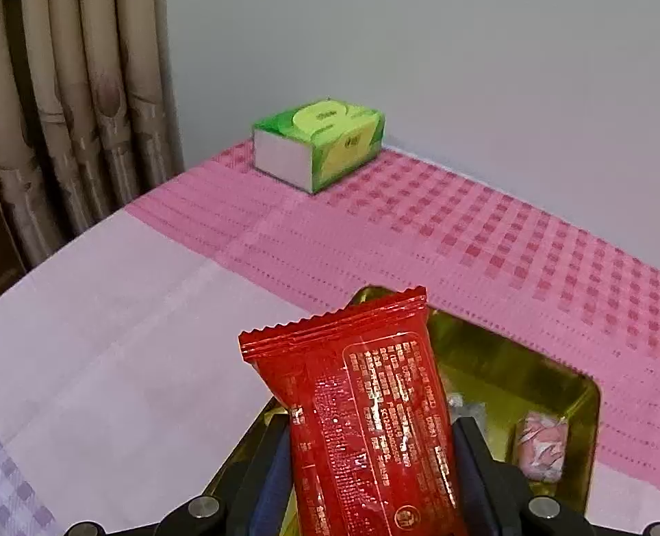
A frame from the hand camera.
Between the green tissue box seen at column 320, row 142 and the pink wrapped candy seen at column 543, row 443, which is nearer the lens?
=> The pink wrapped candy
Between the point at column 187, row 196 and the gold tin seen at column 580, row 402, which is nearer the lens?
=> The gold tin seen at column 580, row 402
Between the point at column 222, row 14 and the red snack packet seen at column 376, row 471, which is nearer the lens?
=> The red snack packet seen at column 376, row 471
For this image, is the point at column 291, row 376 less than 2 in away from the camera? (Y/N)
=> N
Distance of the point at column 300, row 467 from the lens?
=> 102 mm
